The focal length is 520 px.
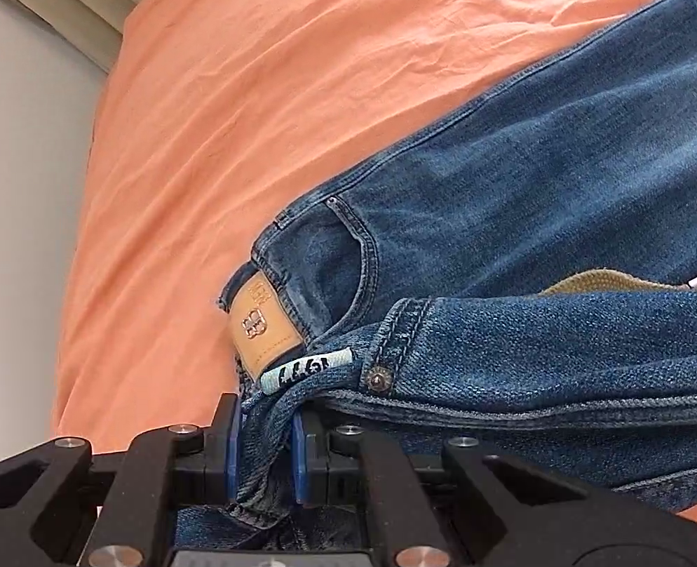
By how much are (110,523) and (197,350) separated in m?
0.322

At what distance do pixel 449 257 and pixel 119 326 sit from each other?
0.996 ft

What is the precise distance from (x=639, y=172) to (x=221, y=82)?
445mm

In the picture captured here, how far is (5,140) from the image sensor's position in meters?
1.101

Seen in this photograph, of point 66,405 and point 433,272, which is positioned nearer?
point 433,272

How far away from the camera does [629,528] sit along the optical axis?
65 millimetres

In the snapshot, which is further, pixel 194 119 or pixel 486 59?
pixel 194 119

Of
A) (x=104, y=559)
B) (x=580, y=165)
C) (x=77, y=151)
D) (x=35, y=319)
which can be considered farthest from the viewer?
(x=77, y=151)

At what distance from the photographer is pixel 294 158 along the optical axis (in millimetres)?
423

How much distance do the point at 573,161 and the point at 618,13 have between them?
0.480 ft

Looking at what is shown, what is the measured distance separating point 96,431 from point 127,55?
2.259 ft

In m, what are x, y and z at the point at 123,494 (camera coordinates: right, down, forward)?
(-0.035, 0.034, 0.073)

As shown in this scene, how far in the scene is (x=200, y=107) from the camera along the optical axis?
530mm

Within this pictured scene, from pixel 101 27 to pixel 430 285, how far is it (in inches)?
64.83

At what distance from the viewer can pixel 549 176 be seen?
0.283m

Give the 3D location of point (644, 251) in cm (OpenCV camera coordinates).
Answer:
(15.0, -1.6, 23.5)

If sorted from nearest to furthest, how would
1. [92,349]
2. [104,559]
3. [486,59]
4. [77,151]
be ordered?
1. [104,559]
2. [486,59]
3. [92,349]
4. [77,151]

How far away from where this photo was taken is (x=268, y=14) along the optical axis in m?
0.567

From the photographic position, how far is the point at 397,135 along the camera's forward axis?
36.9 cm

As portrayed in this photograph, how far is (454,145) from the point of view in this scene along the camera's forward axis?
323mm

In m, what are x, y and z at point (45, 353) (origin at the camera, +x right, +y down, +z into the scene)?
(-0.640, 0.152, 0.981)

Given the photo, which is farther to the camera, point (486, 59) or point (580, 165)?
point (486, 59)

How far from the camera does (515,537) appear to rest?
66 mm
